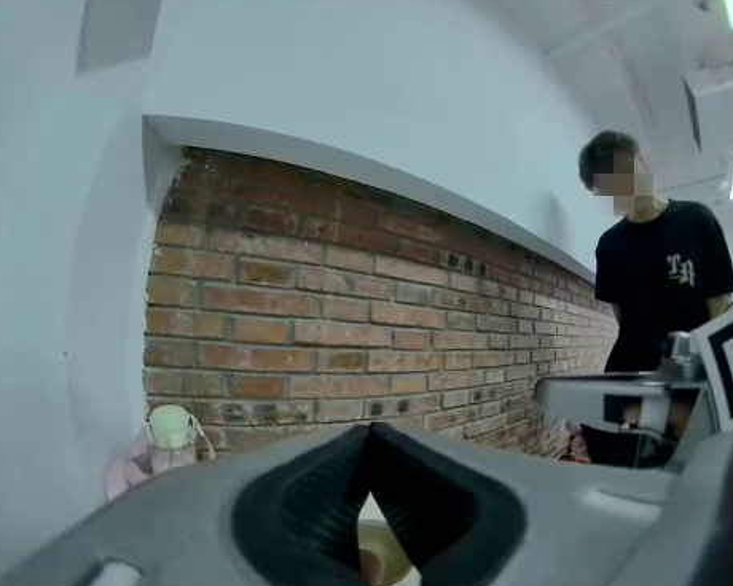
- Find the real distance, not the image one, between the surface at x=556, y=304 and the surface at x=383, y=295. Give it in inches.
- 37.8 inches
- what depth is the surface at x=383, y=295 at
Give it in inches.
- 23.0 inches
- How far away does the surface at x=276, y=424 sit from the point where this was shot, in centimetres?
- 45.6 centimetres
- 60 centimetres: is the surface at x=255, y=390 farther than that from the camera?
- no
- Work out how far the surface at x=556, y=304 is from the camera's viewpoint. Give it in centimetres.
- 97.7 centimetres
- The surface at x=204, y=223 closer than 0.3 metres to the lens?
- no
